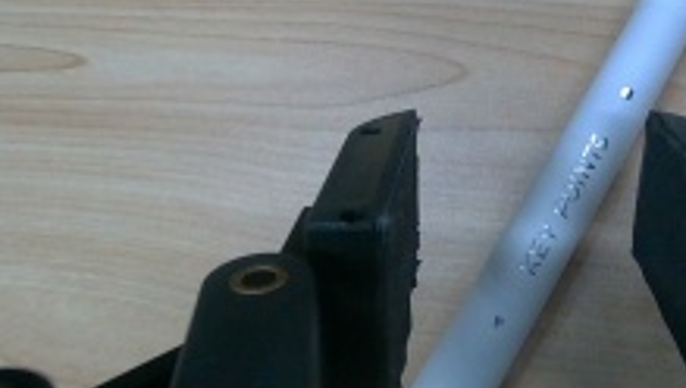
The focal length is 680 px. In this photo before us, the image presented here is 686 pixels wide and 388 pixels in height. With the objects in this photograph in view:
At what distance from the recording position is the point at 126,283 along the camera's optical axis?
0.154 meters

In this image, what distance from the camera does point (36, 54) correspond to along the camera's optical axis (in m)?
0.187

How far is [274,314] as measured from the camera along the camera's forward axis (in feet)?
0.225

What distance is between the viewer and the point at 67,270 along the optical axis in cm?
16.0

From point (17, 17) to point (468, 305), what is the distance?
14.8cm

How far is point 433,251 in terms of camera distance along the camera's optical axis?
0.433 ft

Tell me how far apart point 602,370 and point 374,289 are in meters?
0.059

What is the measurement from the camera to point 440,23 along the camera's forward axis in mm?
149

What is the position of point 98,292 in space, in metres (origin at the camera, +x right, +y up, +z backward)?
(-0.050, -0.020, -0.155)

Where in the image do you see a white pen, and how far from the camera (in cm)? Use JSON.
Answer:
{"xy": [565, 201], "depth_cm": 11.5}

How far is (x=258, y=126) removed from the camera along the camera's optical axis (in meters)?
0.156

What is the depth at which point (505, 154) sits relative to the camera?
0.133 metres

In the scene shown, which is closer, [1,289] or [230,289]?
[230,289]

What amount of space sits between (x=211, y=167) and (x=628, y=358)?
95 millimetres

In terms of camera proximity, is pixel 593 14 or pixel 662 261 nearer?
pixel 662 261

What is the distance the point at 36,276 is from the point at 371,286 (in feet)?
0.360

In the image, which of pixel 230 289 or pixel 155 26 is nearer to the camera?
pixel 230 289

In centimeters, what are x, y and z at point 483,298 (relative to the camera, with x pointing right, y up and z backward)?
(2.4, -1.8, -11.4)
